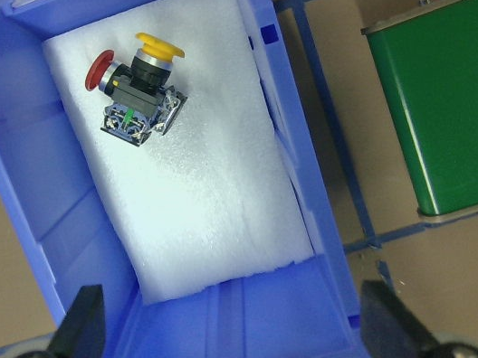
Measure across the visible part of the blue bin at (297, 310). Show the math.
True span: about 19.9 cm
Edge pixels: (10, 218), (308, 133)
Span in pixels = sqrt((308 - 10)^2 + (218 - 133)^2) = 310 px
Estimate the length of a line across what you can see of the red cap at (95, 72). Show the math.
True span: about 3.5 cm
Edge pixels: (87, 88), (109, 50)
Span in pixels = sqrt((109 - 87)^2 + (88 - 50)^2) = 44 px
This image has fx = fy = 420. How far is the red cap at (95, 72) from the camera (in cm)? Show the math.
Distance = focal length * true span / span in pixels = 420 * 3.5 / 44 = 33.4 cm
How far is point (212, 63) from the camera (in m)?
0.352
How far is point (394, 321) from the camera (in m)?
0.119
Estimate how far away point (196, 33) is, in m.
0.348
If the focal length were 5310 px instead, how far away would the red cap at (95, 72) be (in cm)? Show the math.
Distance = focal length * true span / span in pixels = 5310 * 3.5 / 44 = 422.4 cm
